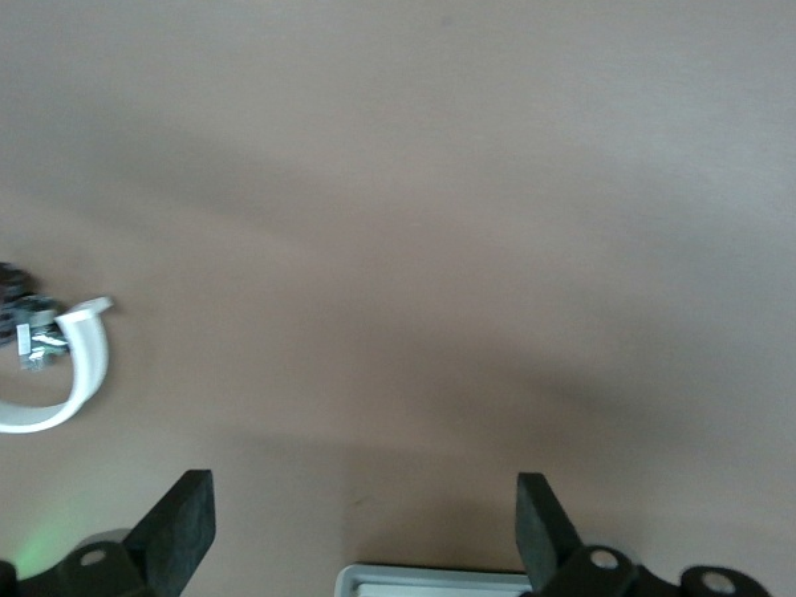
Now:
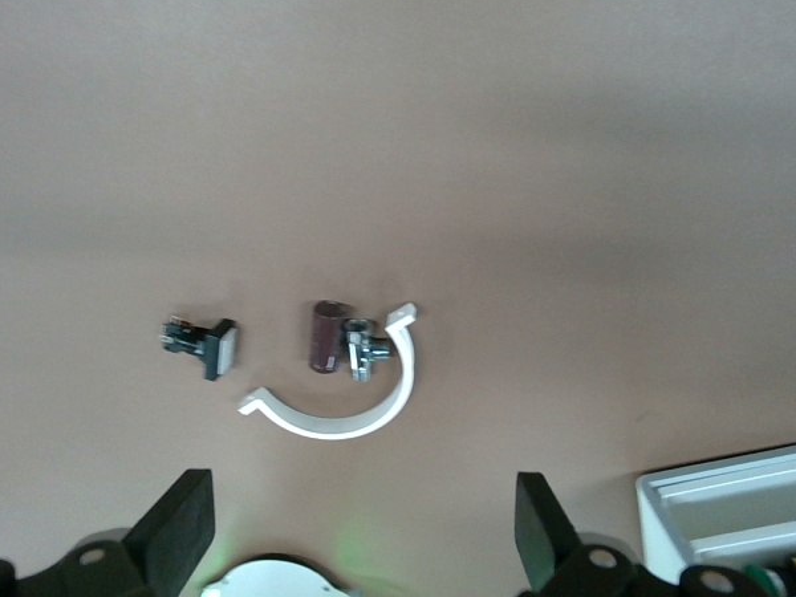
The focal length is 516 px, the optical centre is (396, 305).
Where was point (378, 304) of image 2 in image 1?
[71, 287]
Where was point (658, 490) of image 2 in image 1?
[360, 586]
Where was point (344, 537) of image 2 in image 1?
[9, 543]
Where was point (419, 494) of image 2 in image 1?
[104, 516]
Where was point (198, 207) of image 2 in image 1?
out of view
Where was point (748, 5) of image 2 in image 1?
[525, 84]
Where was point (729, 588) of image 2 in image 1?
on the gripper
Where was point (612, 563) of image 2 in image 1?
on the gripper
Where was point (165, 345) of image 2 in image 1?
out of view
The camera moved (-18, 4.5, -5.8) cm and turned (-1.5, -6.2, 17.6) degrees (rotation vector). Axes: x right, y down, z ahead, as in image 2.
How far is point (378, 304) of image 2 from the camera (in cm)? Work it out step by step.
In image 1: (71, 287)
Lens distortion: small
Corrected for the turn = (71, 287) rotated by (1.5, 6.2, -17.6) degrees = (151, 360)
Parallax in x = 151 - 378 = -227 px
Pixels from centre = 151 - 396 = -245 px
Depth = (focal length · move right - pixels from centre · move ahead) / parallax = (516 · (-18) - (-245) · (-5.8)) / (-227) = (-9288 - 1421) / (-227) = -10709 / (-227) = 47.2 cm
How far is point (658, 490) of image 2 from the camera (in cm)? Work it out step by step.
In image 1: (360, 586)
Lens distortion: small
Corrected for the turn = (360, 586) rotated by (1.5, 6.2, -17.6) degrees = (499, 560)
Parallax in x = 499 - 658 = -159 px
Pixels from centre = 499 - 396 = 103 px
Depth = (focal length · move right - pixels from centre · move ahead) / parallax = (516 · (-18) - 103 · (-5.8)) / (-159) = (-9288 - (-597.4)) / (-159) = -8690.6 / (-159) = 54.7 cm
